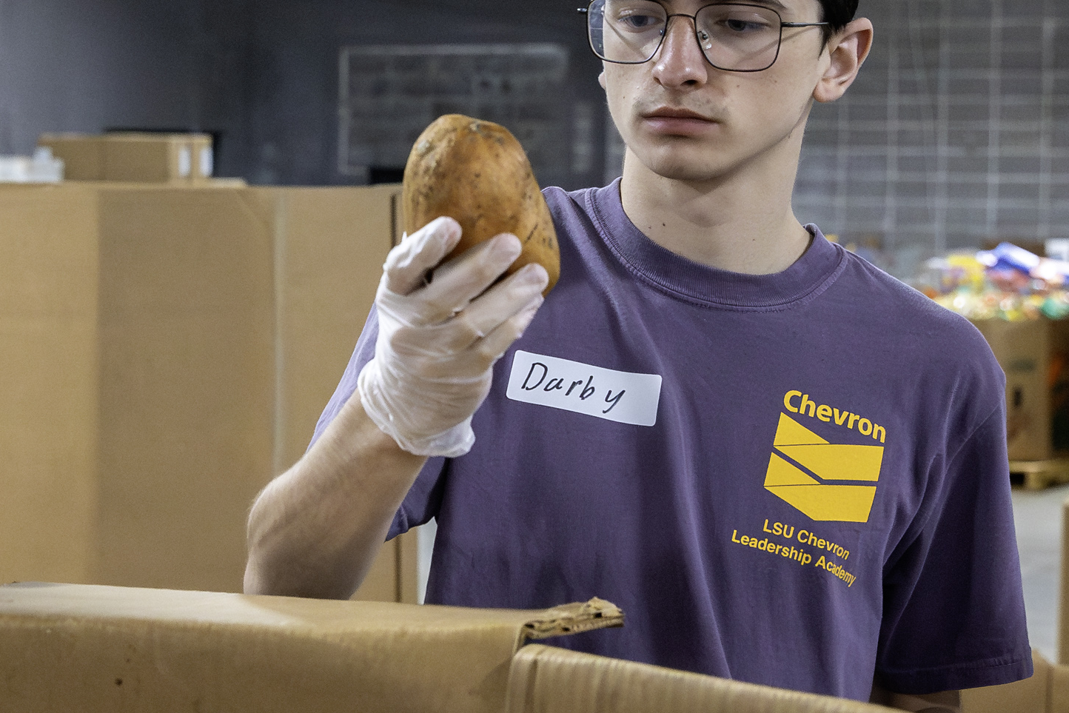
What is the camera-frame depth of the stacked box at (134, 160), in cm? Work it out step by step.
Edge pixels: (38, 144), (211, 144)
Physical size across the view ~ 37.8 cm
Apparent size = 211 - 38 = 173 px
Focal length ~ 2060 px
Depth = focal length * physical size / apparent size = 2060 * 37.8 / 173 = 450.1 cm
